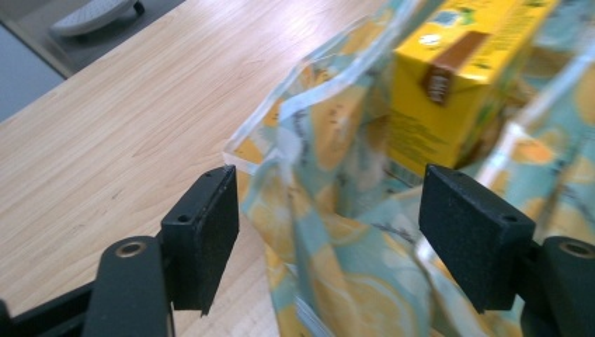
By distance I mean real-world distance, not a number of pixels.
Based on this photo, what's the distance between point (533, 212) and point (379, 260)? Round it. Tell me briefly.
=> Somewhere around 8 cm.
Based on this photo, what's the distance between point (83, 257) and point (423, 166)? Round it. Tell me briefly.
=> Somewhere around 26 cm.
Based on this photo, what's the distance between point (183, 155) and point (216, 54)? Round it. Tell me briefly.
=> Somewhere around 13 cm.
